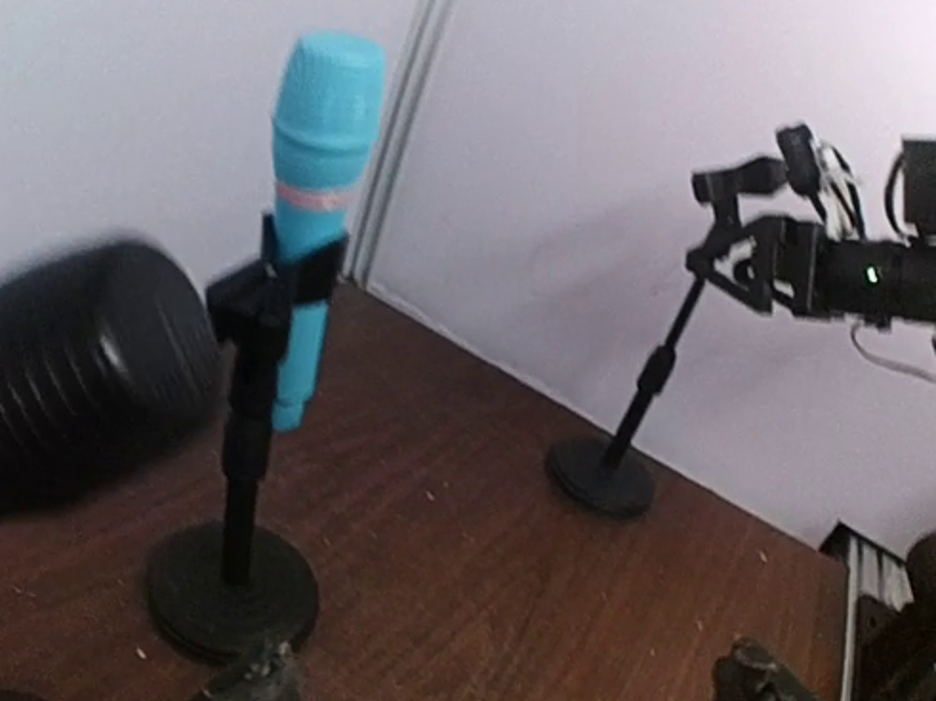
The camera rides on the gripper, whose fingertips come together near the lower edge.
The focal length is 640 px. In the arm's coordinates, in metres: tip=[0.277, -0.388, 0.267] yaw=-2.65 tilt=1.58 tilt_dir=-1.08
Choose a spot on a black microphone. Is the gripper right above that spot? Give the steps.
Black microphone: pixel (44, 378)
Going straight down, the gripper lands: below the image
Error right in the image ~ -0.081 m
Error up in the image ~ 0.007 m
Image right, in the arm's axes = (cos(yaw), sin(yaw)) = (cos(-2.65), sin(-2.65)) = (-0.882, -0.472)
Image up, in the arm's axes = (-sin(yaw), cos(yaw)) = (0.472, -0.882)
Move = error right * image right + error up * image up = -0.081 * (-0.882, -0.472) + 0.007 * (0.472, -0.882) = (0.075, 0.032) m
New position = tip + move = (0.277, -0.388) + (0.075, 0.032) = (0.352, -0.356) m
Distance to move = sqrt(0.075**2 + 0.032**2) = 0.082 m
Lined up (within 0.02 m)? 0.082 >= 0.02, so no
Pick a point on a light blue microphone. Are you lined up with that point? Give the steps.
Light blue microphone: pixel (319, 191)
Going straight down, the gripper lands: below the image
Error right in the image ~ -0.088 m
Error up in the image ~ 0.194 m
Image right, in the arm's axes = (cos(yaw), sin(yaw)) = (cos(-2.65), sin(-2.65)) = (-0.882, -0.472)
Image up, in the arm's axes = (-sin(yaw), cos(yaw)) = (0.472, -0.882)
Move = error right * image right + error up * image up = -0.088 * (-0.882, -0.472) + 0.194 * (0.472, -0.882) = (0.169, -0.130) m
New position = tip + move = (0.277, -0.388) + (0.169, -0.130) = (0.446, -0.518) m
Distance to move = sqrt(0.169**2 + (-0.130)**2) = 0.213 m
Lined up (within 0.02 m)? 0.213 >= 0.02, so no
